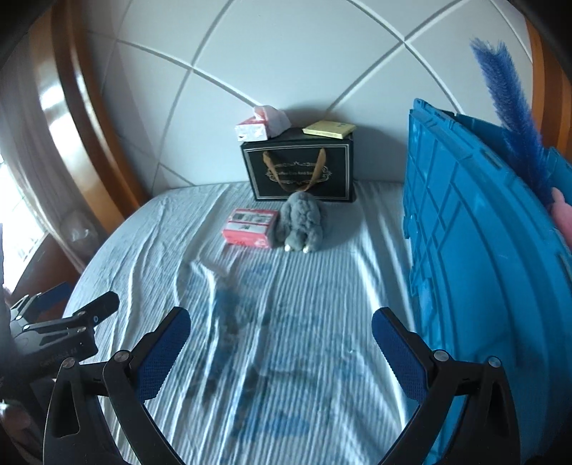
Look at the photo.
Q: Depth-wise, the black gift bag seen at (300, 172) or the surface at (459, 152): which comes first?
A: surface at (459, 152)
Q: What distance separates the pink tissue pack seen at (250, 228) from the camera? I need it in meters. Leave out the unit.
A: 0.481
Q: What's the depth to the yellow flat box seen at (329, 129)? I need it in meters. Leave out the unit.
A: 0.472
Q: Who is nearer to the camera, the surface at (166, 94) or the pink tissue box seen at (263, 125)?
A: pink tissue box seen at (263, 125)
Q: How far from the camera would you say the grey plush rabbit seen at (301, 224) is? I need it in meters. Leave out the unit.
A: 0.461
